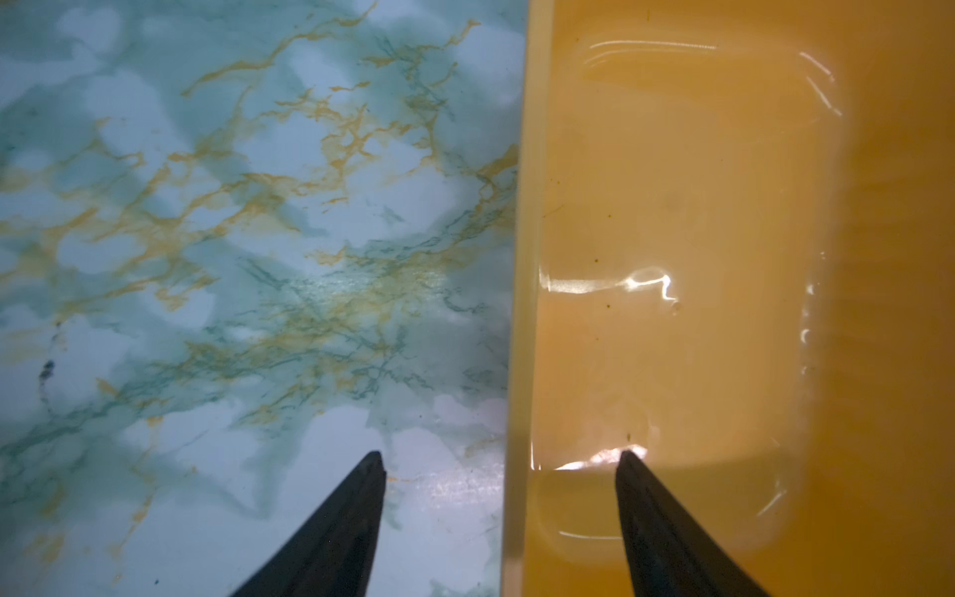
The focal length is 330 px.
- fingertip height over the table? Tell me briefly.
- The fingertips are 4.9 cm off the table.
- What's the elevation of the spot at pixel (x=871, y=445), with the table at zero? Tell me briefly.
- The spot at pixel (x=871, y=445) is 1.7 cm above the table.
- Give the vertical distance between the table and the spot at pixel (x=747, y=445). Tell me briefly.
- The spot at pixel (x=747, y=445) is 0.0 cm above the table.
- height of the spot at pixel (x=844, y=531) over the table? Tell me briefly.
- Relative to the table, the height of the spot at pixel (x=844, y=531) is 1.7 cm.
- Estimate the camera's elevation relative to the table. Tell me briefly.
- The camera is 13.6 cm above the table.
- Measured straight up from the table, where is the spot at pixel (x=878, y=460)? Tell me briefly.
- The spot at pixel (x=878, y=460) is 2.1 cm above the table.
